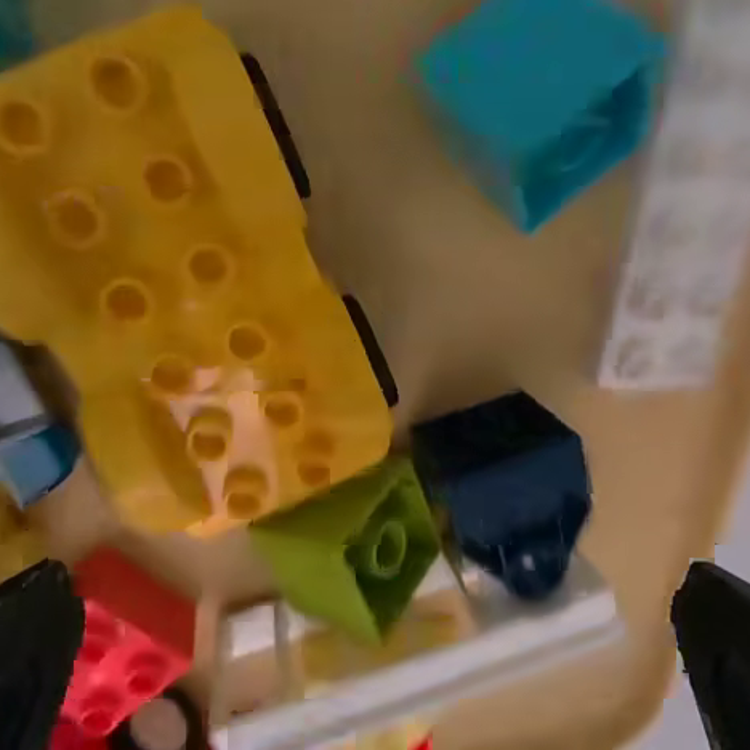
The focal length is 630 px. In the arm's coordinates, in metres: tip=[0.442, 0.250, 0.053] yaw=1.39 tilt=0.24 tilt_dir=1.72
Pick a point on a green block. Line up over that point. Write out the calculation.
Green block: pixel (359, 550)
Going straight down, the gripper lands at: (325, 458)
Offset right in the picture ≈ 0.007 m
Offset up in the picture ≈ -0.026 m
Picture right, in the arm's axes = (cos(yaw), sin(yaw)) = (cos(1.39), sin(1.39)) = (0.180, 0.984)
Picture up, in the arm's axes = (-sin(yaw), cos(yaw)) = (-0.984, 0.180)
Move = offset right × picture right + offset up × picture up = 0.007 × (0.180, 0.984) + (-0.026) × (-0.984, 0.180) = (0.027, 0.002) m
Target = tip + move = (0.442, 0.250) + (0.027, 0.002) = (0.469, 0.252) m
Distance to move = √(0.027² + 0.002²) = 0.027 m
Lined up before moving (within 0.02 m)? 0.027 ≥ 0.02, so no
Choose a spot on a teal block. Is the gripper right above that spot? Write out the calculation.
Teal block: pixel (545, 93)
Going straight down, the gripper lands at: (325, 458)
Offset right in the picture ≈ 0.045 m
Offset up in the picture ≈ 0.072 m
Picture right, in the arm's axes = (cos(yaw), sin(yaw)) = (cos(1.39), sin(1.39)) = (0.180, 0.984)
Picture up, in the arm's axes = (-sin(yaw), cos(yaw)) = (-0.984, 0.180)
Move = offset right × picture right + offset up × picture up = 0.045 × (0.180, 0.984) + 0.072 × (-0.984, 0.180) = (-0.063, 0.057) m
Target = tip + move = (0.442, 0.250) + (-0.063, 0.057) = (0.379, 0.307) m
Distance to move = √((-0.063)² + 0.057²) = 0.085 m
Lined up (within 0.02 m)? 0.085 ≥ 0.02, so no
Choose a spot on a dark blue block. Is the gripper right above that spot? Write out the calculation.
Dark blue block: pixel (504, 481)
Going straight down, the gripper lands at: (325, 458)
Offset right in the picture ≈ 0.039 m
Offset up in the picture ≈ -0.008 m
Picture right, in the arm's axes = (cos(yaw), sin(yaw)) = (cos(1.39), sin(1.39)) = (0.180, 0.984)
Picture up, in the arm's axes = (-sin(yaw), cos(yaw)) = (-0.984, 0.180)
Move = offset right × picture right + offset up × picture up = 0.039 × (0.180, 0.984) + (-0.008) × (-0.984, 0.180) = (0.015, 0.037) m
Target = tip + move = (0.442, 0.250) + (0.015, 0.037) = (0.457, 0.287) m
Distance to move = √(0.015² + 0.037²) = 0.040 m
Lined up (within 0.02 m)? 0.040 ≥ 0.02, so no
